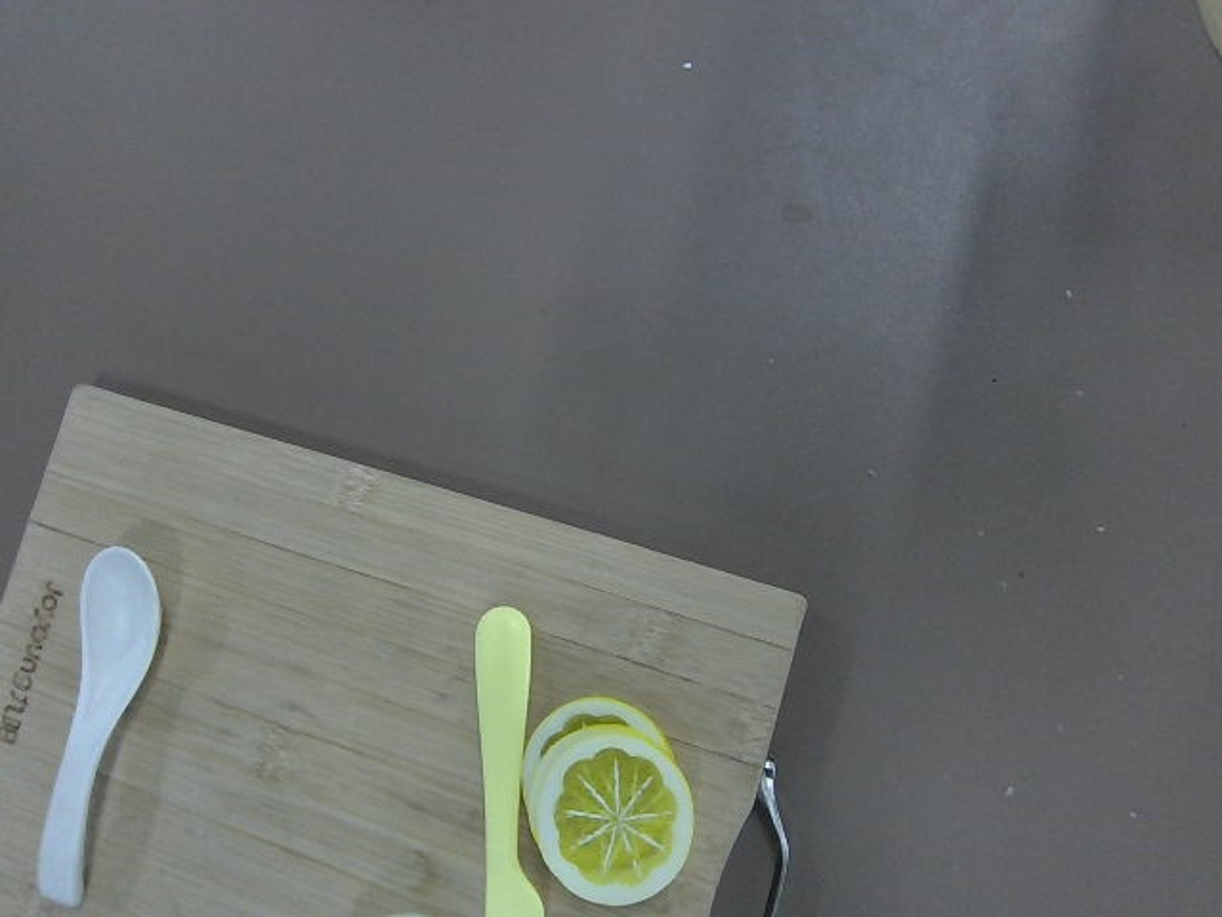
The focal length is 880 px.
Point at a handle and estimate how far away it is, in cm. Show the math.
Pixel: (503, 635)
Endpoints: (503, 606), (503, 874)
Span in pixels = 874 - 606 = 268 px
True span ≈ 9.8 cm
Depth = focal length * true span / span in pixels = 880 * 9.8 / 268 = 32.2 cm
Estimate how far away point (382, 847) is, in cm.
34.4
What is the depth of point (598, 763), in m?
0.319
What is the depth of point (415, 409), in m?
0.381
